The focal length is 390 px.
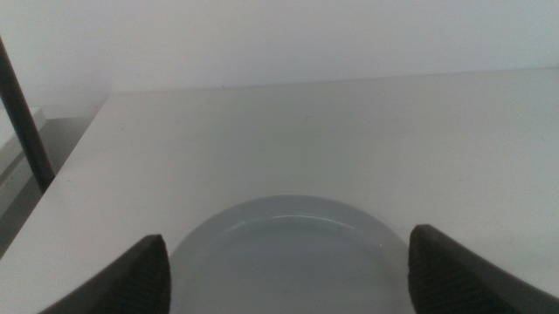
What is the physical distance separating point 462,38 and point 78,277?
586mm

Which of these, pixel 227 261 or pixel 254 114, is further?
pixel 254 114

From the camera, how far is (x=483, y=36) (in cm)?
59.8

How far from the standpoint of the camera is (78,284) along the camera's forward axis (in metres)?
0.298

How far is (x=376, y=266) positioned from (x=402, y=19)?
1.349 feet

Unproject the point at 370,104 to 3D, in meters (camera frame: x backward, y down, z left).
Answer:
(-0.556, -0.077, -0.122)

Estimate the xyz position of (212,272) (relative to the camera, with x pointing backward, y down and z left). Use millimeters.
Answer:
(-301, 86, 54)

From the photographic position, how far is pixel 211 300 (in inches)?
11.00

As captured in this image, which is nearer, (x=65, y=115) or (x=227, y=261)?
(x=227, y=261)

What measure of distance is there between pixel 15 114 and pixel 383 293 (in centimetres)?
38.0

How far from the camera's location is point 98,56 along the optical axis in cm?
58.0

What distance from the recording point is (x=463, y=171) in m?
0.405

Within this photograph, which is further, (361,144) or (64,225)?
(361,144)

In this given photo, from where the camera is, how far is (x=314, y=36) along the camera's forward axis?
58.4 centimetres

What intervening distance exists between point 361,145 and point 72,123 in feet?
1.527

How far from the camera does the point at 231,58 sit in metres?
0.593

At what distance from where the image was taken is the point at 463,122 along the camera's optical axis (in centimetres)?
49.9

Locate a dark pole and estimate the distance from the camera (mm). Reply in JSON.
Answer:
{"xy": [22, 114], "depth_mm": 396}
